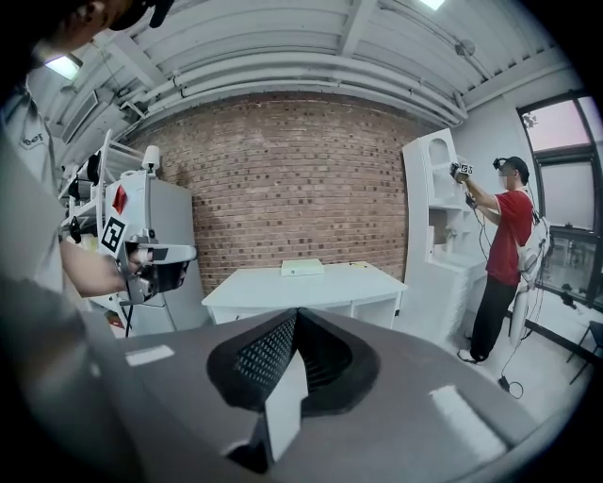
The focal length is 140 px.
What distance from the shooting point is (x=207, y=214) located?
46.17 inches

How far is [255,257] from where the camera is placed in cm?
126.1

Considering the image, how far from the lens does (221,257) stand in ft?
4.05

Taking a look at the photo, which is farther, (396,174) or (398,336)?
(396,174)

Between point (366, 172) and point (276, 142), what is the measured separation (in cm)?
88.8

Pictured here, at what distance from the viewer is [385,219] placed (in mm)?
1318

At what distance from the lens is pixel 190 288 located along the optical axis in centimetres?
102.0

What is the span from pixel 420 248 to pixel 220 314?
1708mm

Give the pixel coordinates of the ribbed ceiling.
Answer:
(284,42)

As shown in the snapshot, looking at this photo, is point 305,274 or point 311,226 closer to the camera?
point 305,274

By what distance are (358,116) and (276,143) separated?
92.2cm

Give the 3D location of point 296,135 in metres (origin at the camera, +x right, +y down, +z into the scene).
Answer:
(-0.051, -0.965, 1.143)

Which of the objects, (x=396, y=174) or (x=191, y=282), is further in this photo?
(x=396, y=174)

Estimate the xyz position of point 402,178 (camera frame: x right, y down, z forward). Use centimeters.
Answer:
(108.6, -65.8, 127.7)

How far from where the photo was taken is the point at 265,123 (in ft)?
3.61

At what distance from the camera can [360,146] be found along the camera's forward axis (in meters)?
1.20

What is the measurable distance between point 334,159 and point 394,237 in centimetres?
99.1

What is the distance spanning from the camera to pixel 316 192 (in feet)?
4.04
